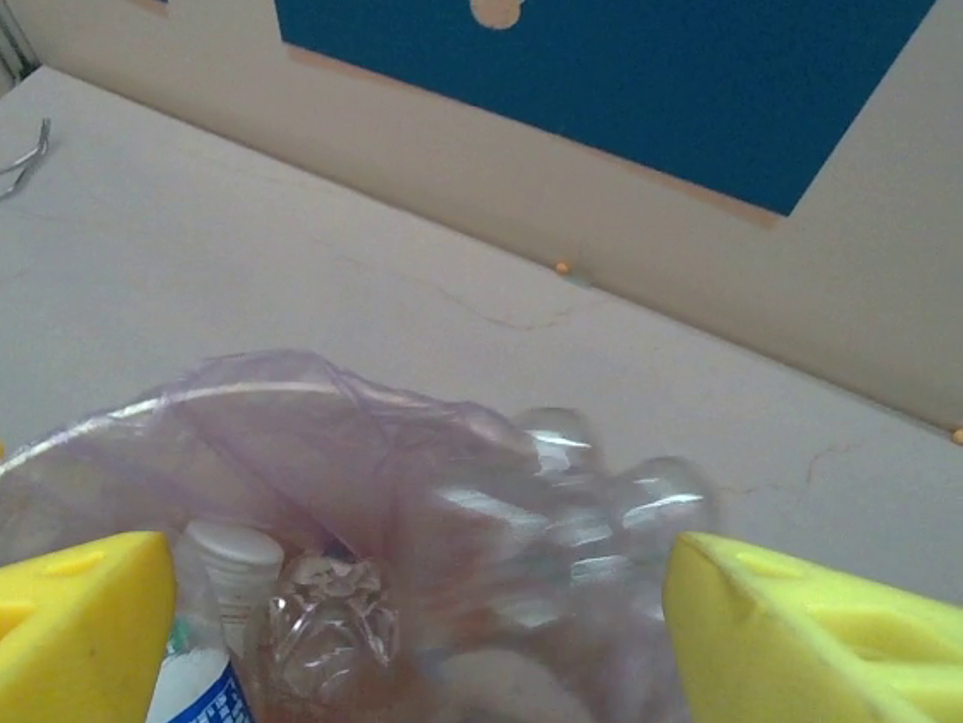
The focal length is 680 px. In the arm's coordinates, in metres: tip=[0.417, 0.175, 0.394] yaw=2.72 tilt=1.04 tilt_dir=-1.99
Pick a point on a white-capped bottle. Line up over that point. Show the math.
White-capped bottle: at (233, 574)
Going straight down, the gripper lands at: (417, 712)
Gap right in the image ~ -0.065 m
Gap up in the image ~ 0.030 m
Image right, in the arm's axes = (cos(yaw), sin(yaw)) = (cos(2.72), sin(2.72)) = (-0.912, 0.409)
Image up, in the arm's axes = (-sin(yaw), cos(yaw)) = (-0.409, -0.912)
Move = gap right * image right + gap up * image up = -0.065 * (-0.912, 0.409) + 0.030 * (-0.409, -0.912) = (0.047, -0.054) m
New position = tip + move = (0.417, 0.175) + (0.047, -0.054) = (0.464, 0.121) m
Distance to move = sqrt(0.047**2 + (-0.054)**2) = 0.072 m
Lined up before moving (within 0.02 m)? 0.072 >= 0.02, so no
